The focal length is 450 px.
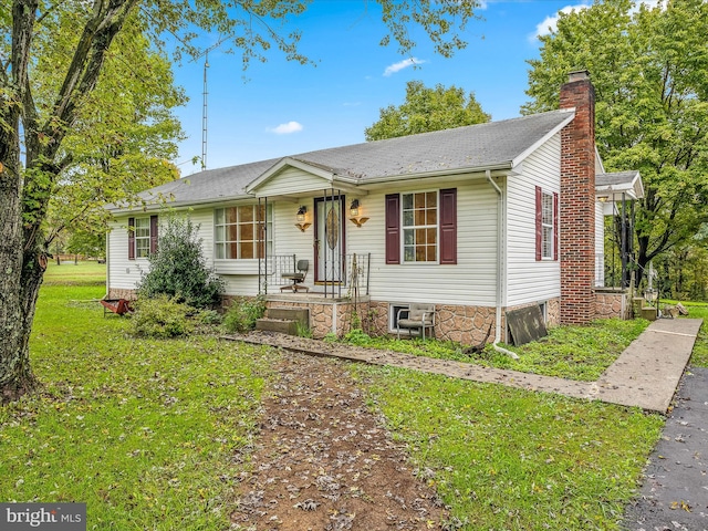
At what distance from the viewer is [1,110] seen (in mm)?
4539

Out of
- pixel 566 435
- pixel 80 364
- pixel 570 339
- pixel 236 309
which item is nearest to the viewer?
pixel 566 435

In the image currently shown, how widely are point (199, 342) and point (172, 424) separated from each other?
4463mm

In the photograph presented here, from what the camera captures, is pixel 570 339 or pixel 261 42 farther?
pixel 570 339

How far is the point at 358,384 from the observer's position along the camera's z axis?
6.12 metres

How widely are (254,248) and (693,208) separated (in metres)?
17.0

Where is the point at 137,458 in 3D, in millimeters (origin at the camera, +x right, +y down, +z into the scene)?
(-1867, 1667, 3848)

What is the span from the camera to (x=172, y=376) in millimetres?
6355

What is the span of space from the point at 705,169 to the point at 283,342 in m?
16.8

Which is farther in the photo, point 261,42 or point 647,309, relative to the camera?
point 647,309

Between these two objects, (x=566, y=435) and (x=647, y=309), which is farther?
(x=647, y=309)

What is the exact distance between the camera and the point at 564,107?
1076 cm

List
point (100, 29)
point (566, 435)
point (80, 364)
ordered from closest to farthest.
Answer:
point (566, 435) < point (100, 29) < point (80, 364)

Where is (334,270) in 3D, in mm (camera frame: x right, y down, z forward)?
(-457, 117, 10508)

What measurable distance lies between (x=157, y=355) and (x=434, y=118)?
20.3 m

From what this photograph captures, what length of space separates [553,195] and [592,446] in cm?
765

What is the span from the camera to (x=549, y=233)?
34.6ft

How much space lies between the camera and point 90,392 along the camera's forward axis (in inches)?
222

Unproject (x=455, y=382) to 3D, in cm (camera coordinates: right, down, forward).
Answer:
(140, 161, 615)

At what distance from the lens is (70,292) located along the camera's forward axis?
2055cm

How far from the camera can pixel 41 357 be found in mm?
7422

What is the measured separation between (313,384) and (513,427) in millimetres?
2706

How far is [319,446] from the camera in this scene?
420 centimetres
